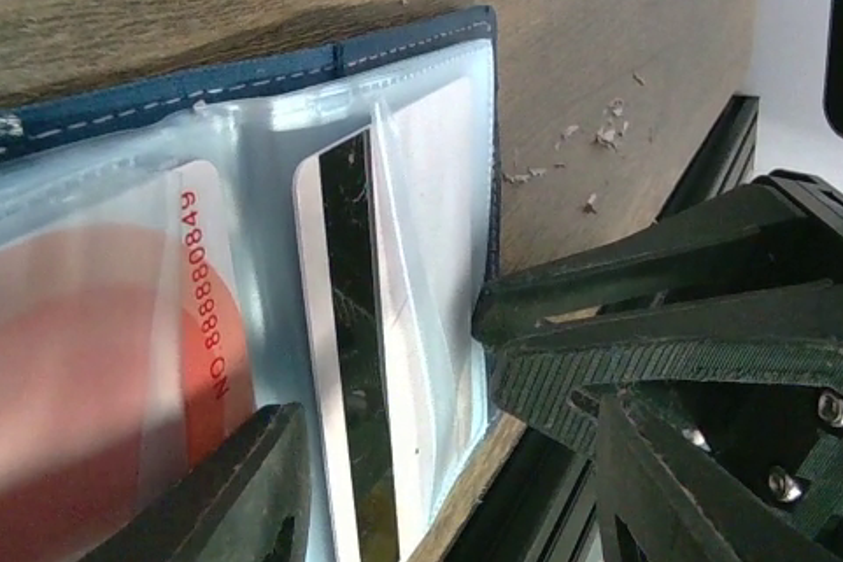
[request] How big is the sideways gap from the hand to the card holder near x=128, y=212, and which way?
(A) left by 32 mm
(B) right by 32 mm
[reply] A
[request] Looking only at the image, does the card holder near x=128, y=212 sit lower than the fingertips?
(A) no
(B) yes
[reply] A
